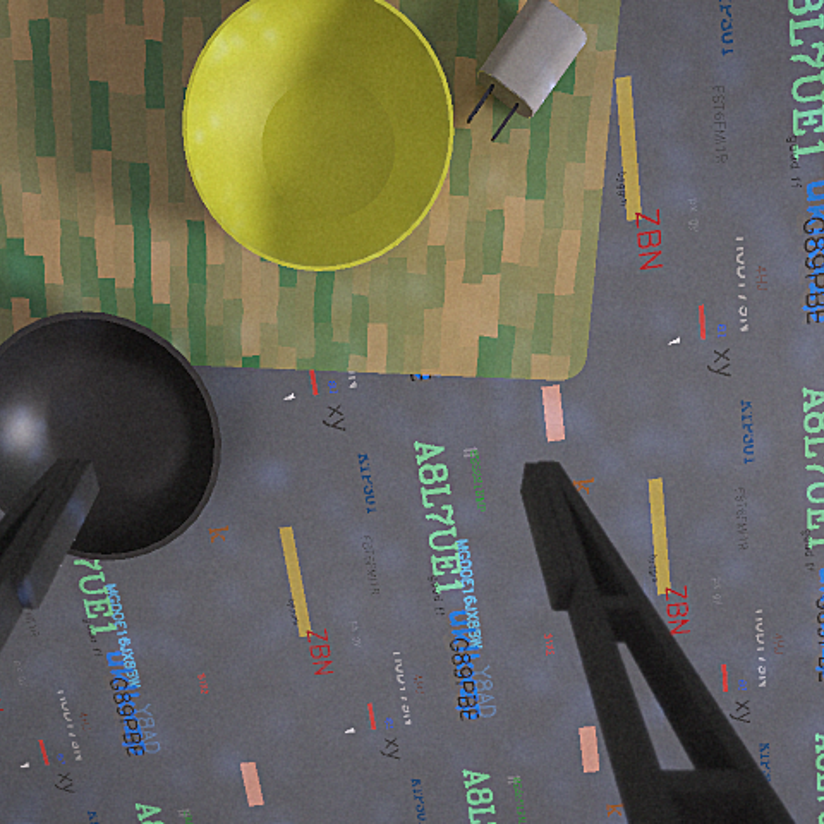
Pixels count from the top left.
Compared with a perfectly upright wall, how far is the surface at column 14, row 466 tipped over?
32 deg
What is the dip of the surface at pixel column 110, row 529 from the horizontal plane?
56 deg
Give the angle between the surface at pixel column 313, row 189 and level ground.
0 deg
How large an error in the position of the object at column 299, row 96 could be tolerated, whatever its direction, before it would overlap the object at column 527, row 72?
1.5 centimeters
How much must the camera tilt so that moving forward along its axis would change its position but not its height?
79 deg
